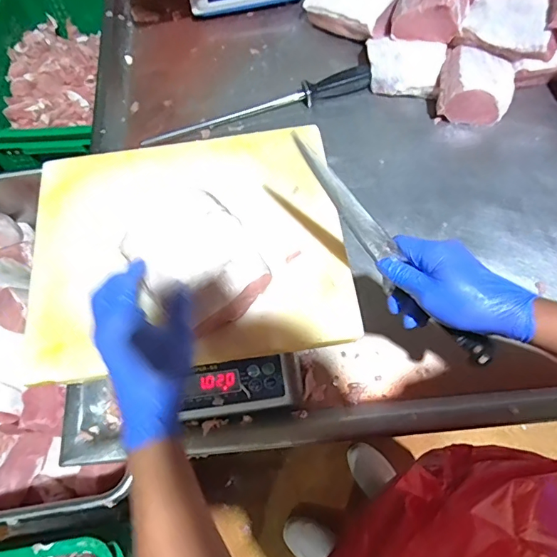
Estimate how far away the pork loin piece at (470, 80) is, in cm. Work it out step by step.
Edge pixels: (475, 47), (475, 124)
Physical span parallel to the image plane ≈ 13.0 cm
Span in the image = 124 − 47 = 77 px
Focal length ≈ 460 px
Depth = focal length × physical span ÷ span in the image = 460 × 13.0 ÷ 77 = 77.7 cm
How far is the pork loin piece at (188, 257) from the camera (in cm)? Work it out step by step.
Edge pixels: (155, 196), (225, 325)
Physical span parallel to the image plane ≈ 16.4 cm
Span in the image = √((225 − 155)² + (325 − 196)²) = 147 px
Depth = focal length × physical span ÷ span in the image = 460 × 16.4 ÷ 147 = 51.3 cm
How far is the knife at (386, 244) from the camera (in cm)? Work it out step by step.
Edge pixels: (292, 134), (493, 353)
Physical span parallel to the image plane ≈ 30.0 cm
Span in the image = √((493 − 292)² + (353 − 134)²) = 297 px
Depth = focal length × physical span ÷ span in the image = 460 × 30.0 ÷ 297 = 46.5 cm
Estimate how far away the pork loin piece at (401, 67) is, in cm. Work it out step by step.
Edge pixels: (367, 56), (446, 56)
Physical span parallel to the image plane ≈ 13.7 cm
Span in the image = 446 − 367 = 79 px
Depth = focal length × physical span ÷ span in the image = 460 × 13.7 ÷ 79 = 79.8 cm
